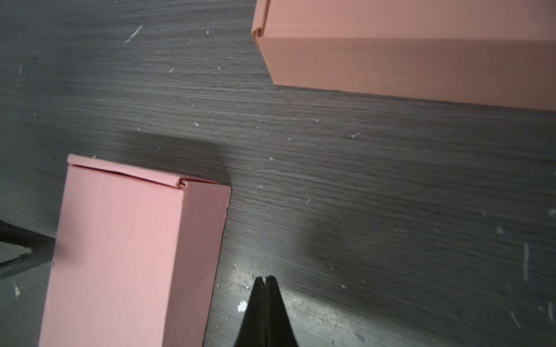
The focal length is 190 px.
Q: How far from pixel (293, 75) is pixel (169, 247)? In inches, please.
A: About 4.7 in.
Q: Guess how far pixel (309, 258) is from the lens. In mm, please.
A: About 124 mm.
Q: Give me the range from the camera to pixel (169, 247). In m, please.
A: About 0.108 m.
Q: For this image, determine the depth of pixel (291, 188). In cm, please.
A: About 13.0 cm.
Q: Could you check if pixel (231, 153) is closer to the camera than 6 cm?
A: Nope.
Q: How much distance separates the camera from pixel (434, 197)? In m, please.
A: About 0.106 m.
